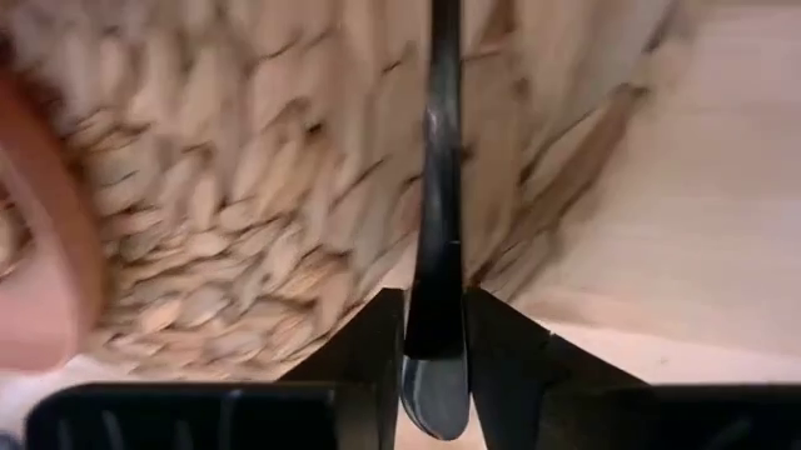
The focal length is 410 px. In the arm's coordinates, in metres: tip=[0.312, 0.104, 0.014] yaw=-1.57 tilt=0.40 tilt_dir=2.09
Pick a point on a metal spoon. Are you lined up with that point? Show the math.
Metal spoon: pixel (437, 188)
Spot straight below the gripper: (435, 296)
Error right in the image ≈ -0.003 m
Error up in the image ≈ 0.029 m
Image right, in the arm's axes = (cos(yaw), sin(yaw)) = (cos(-1.57), sin(-1.57)) = (0.001, -1.000)
Image up, in the arm's axes = (-sin(yaw), cos(yaw)) = (1.000, 0.001)
Move = error right * image right + error up * image up = -0.003 * (0.001, -1.000) + 0.029 * (1.000, 0.001) = (0.029, 0.003) m
New position = tip + move = (0.312, 0.104) + (0.029, 0.003) = (0.341, 0.107) m
Length of the move = sqrt(0.029^2 + 0.003^2) = 0.029 m
Lined up (within 0.02 m)? 0.029 >= 0.02, so no
